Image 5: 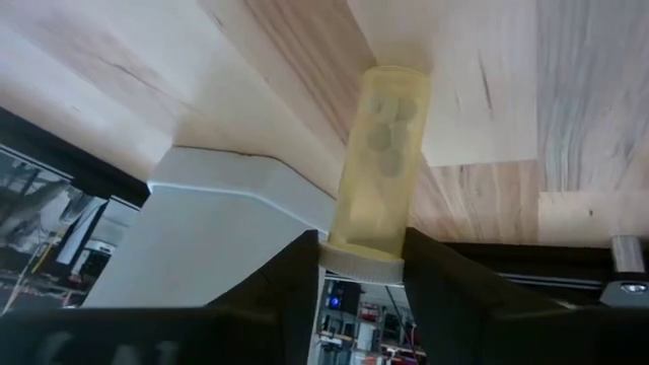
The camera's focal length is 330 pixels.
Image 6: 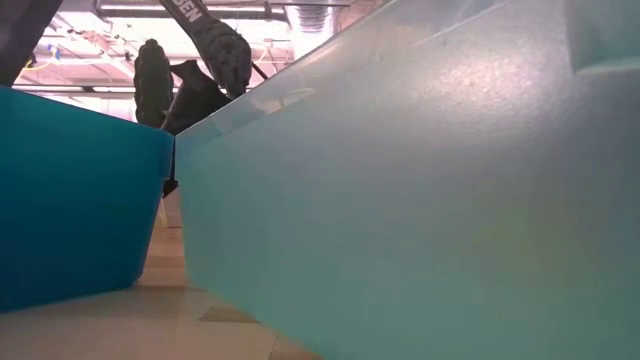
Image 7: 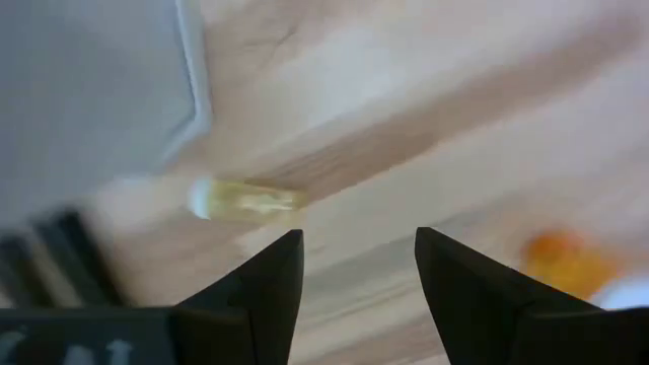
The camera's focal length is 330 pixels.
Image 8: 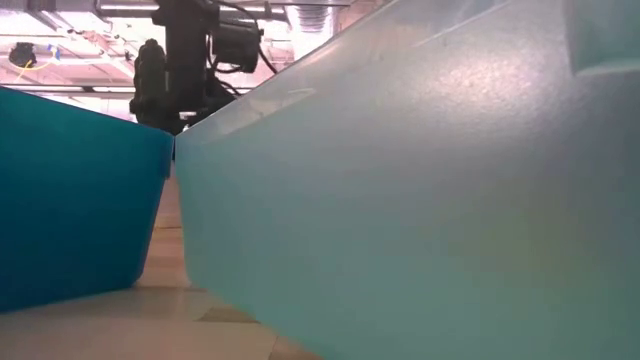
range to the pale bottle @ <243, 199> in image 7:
0.225 metres
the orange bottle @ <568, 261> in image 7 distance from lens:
0.208 metres
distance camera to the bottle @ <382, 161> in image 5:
0.099 metres
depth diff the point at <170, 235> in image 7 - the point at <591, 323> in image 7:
0.195 metres
